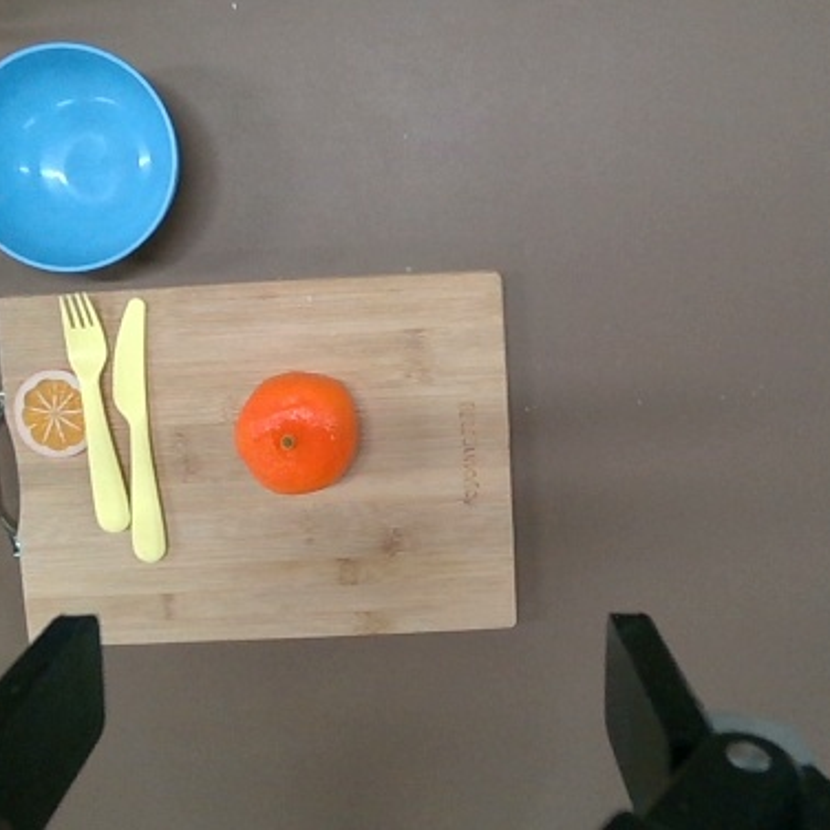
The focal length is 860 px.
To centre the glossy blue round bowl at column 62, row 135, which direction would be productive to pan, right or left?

Left

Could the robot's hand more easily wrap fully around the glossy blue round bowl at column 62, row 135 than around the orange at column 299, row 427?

No

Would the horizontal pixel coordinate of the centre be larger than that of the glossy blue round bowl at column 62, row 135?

Yes

